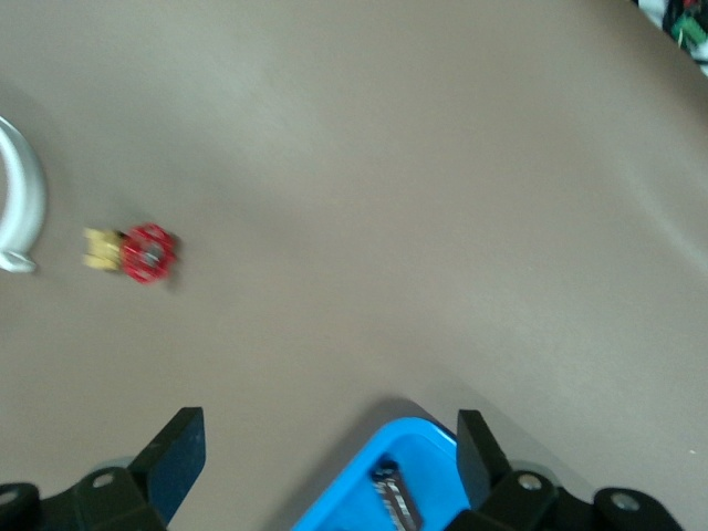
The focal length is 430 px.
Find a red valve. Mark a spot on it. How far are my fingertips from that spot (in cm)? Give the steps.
Where the fingertips would meet: pixel (330, 432), depth ≈ 16.4 cm
Red valve: pixel (148, 246), depth ≈ 36.0 cm
Forward = object depth − fingertip depth = 36.0 − 16.4 = 19.6 cm
Right of the fingertips ≈ -16.6 cm
Down from the fingertips ≈ -8.3 cm
Straight-line distance = √(forward² + right² + down²) = √(19.6² + (-16.6)² + (-8.3)²) = 27.0 cm
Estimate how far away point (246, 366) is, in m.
0.405
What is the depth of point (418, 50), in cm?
37.5
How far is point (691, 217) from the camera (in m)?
0.382
